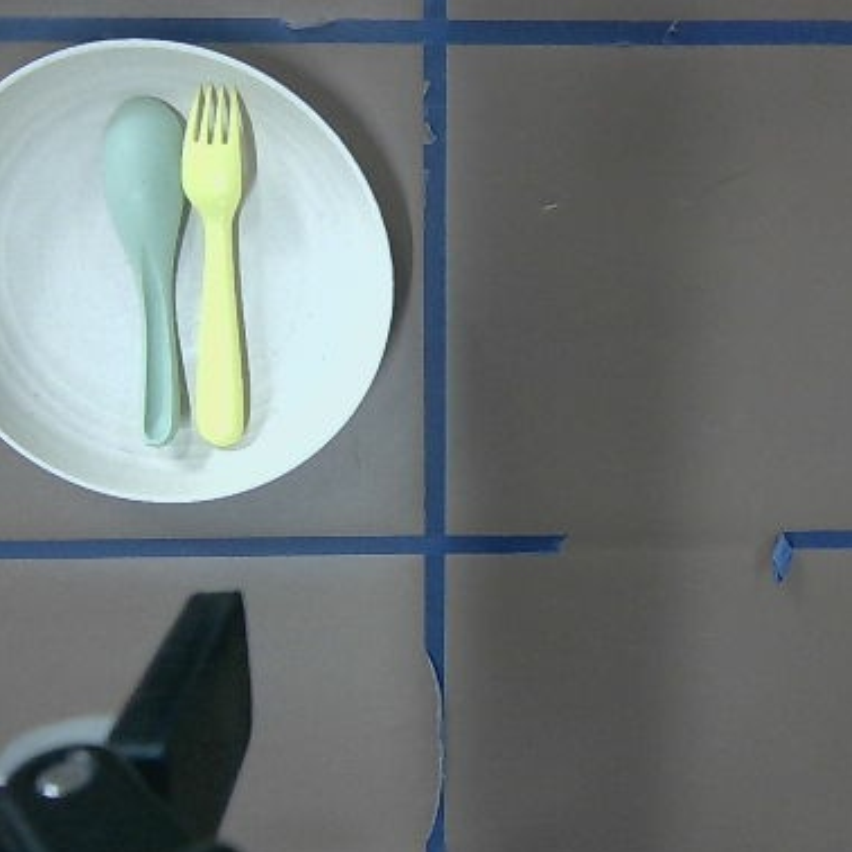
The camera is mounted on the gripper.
If I want the fingers aimed exactly at the pale-yellow fork seen at <215, 294>, how do I shift them without going forward? Measure in centimetres. Roughly is fine.
left: 14, up: 0
how far in front of the tool tip is the pale-yellow fork seen at <215, 294>, along the approach
Measure in centimetres. Roughly is fine.
30
